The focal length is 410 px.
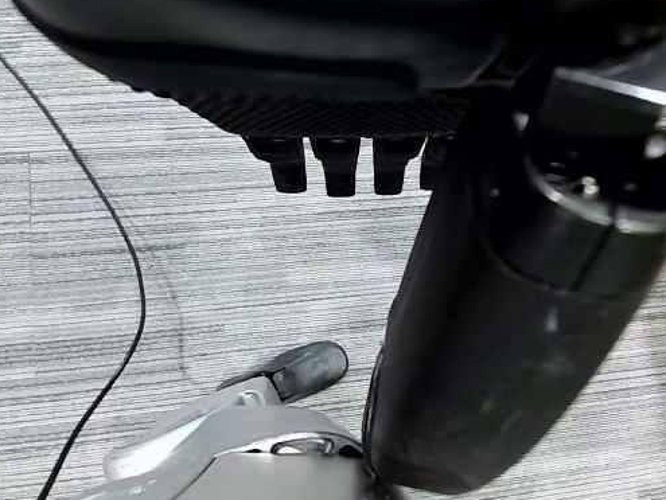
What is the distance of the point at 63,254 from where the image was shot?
2.054 feet

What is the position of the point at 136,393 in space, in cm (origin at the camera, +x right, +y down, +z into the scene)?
(-27.2, 20.0, 59.9)

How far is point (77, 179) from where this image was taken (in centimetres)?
64.2

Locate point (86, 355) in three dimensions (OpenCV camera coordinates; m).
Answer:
(-0.342, 0.148, 0.606)

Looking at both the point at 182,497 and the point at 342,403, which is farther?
the point at 342,403

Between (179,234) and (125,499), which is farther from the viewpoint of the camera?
(179,234)

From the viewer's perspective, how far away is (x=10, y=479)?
1.917ft

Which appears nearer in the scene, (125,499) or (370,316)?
(125,499)

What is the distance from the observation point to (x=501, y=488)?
0.587 m

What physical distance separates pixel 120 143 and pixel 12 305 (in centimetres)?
27.4

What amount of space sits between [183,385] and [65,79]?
49.5cm

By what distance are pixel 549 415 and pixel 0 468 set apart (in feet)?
2.490

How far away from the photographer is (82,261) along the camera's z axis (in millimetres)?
625

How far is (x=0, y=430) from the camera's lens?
1.945ft

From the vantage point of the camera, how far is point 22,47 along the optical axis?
0.671 meters

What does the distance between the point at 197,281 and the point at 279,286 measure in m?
0.119

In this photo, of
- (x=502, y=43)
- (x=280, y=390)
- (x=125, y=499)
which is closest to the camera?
(x=502, y=43)

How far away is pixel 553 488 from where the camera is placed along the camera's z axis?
584 millimetres

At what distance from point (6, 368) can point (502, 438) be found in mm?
730

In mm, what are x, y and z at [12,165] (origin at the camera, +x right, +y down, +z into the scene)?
(-465, -123, 644)

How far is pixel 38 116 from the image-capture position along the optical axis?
65.6cm

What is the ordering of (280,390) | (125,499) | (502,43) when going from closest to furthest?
(502,43) → (125,499) → (280,390)

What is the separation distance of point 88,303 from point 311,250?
0.323 meters
